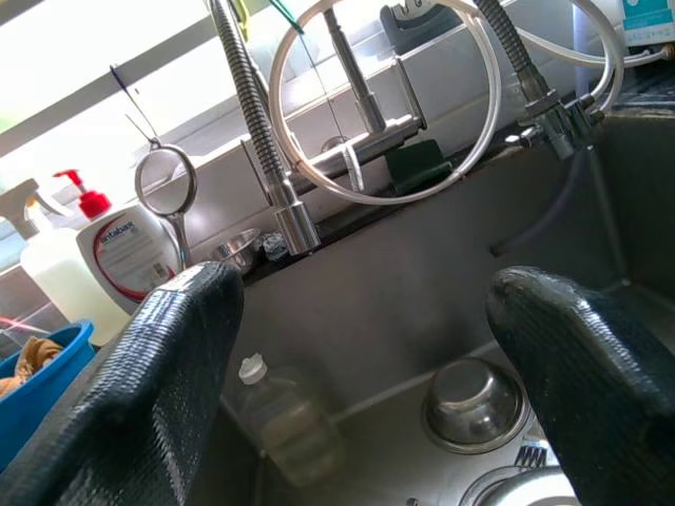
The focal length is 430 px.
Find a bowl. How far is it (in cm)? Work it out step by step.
Pixel: (477, 408)
Edge pixels: (429, 389), (520, 428)
Size in pixels = √((520 - 429)² + (428 - 389)²) = 99 px
Real size ≈ 9.9 cm
Depth = focal length × real size / size in pixels = 430 × 9.9 / 99 = 43.0 cm
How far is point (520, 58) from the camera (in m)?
0.316
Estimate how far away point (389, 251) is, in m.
0.480
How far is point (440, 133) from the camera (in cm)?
49.9
